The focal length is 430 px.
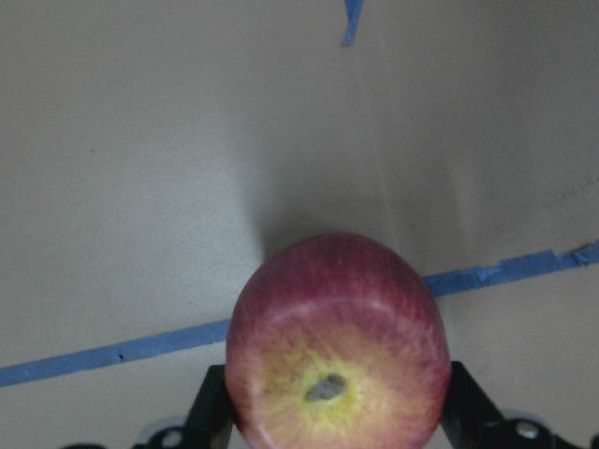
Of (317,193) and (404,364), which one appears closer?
(404,364)

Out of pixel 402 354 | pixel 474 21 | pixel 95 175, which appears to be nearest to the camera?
pixel 402 354

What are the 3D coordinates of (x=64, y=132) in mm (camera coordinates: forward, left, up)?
(167, 94, 35)

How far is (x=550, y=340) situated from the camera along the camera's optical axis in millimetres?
178

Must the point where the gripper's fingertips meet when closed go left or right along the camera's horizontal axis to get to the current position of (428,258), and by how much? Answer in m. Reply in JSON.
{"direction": "right", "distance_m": 0.038}

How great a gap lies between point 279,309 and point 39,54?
133 millimetres

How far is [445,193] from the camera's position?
0.165 m

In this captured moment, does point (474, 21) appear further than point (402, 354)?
Yes

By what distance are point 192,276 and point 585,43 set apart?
0.170 m

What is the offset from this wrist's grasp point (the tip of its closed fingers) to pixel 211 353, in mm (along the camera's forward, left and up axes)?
(29, 52, 3)

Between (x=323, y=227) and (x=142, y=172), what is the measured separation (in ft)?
0.243

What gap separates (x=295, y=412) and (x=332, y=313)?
0.096 ft

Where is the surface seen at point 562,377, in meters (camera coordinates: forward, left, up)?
(0.182, -0.109, -0.066)

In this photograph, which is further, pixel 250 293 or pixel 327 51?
pixel 327 51

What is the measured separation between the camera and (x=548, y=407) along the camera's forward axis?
186 mm

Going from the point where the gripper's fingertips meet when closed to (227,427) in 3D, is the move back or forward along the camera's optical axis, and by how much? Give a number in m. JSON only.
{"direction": "back", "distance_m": 0.025}

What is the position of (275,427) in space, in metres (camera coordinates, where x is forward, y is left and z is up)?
(0.117, 0.008, -0.056)

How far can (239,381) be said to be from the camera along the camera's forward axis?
0.389ft

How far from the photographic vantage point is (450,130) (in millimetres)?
159

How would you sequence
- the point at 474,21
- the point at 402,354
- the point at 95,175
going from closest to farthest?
1. the point at 402,354
2. the point at 474,21
3. the point at 95,175

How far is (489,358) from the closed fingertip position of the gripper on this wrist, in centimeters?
7.0

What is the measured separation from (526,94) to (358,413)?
0.123 m

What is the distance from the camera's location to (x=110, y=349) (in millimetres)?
191

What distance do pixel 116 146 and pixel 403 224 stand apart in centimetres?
11.6

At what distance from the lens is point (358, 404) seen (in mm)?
116

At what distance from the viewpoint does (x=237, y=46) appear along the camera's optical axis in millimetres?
156

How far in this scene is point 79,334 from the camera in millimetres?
190
